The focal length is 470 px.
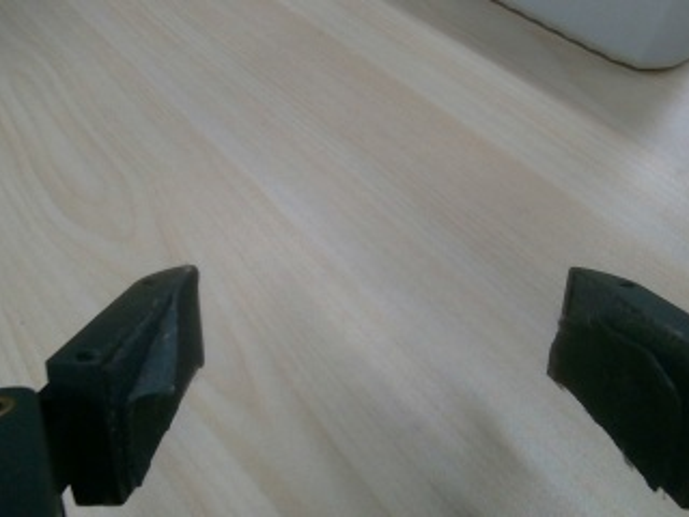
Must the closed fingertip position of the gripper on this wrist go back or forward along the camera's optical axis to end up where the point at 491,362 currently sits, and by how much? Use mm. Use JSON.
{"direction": "forward", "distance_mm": 24}

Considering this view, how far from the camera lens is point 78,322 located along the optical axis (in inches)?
5.79

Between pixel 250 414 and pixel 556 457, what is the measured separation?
8.3cm

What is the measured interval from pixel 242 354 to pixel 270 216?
51mm

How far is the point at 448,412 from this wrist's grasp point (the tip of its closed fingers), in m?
0.05

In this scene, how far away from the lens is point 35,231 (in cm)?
16.6

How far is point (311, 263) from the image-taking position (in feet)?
0.51

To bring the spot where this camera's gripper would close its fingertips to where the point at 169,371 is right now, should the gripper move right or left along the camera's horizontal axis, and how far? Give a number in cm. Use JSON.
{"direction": "left", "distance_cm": 3.7}

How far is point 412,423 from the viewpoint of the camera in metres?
0.13

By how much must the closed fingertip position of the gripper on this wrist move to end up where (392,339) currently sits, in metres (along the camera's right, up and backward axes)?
(0.008, -0.018, -0.029)

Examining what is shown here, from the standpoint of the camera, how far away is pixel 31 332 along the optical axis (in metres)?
0.15

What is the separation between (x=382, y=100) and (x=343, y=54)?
0.04m

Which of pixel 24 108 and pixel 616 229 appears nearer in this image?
pixel 616 229

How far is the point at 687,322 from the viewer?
7.3 cm

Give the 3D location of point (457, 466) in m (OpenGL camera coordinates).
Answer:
(0.030, -0.054, -0.123)

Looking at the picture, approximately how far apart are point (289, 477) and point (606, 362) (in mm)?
82

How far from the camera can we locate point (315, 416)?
5.13 inches

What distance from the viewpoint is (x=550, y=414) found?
12.9cm

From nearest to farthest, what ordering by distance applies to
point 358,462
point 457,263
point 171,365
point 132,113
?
1. point 171,365
2. point 358,462
3. point 457,263
4. point 132,113

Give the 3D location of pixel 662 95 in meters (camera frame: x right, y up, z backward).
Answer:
(0.129, 0.066, -0.191)

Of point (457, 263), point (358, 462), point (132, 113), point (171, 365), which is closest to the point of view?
point (171, 365)

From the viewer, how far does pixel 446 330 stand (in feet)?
0.47

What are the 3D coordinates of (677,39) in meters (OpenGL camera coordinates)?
(0.128, 0.085, -0.182)

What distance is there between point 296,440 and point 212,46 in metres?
0.18

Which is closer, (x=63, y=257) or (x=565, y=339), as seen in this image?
(x=565, y=339)

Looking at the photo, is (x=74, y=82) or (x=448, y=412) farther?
(x=74, y=82)

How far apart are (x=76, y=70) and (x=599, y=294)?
232 mm
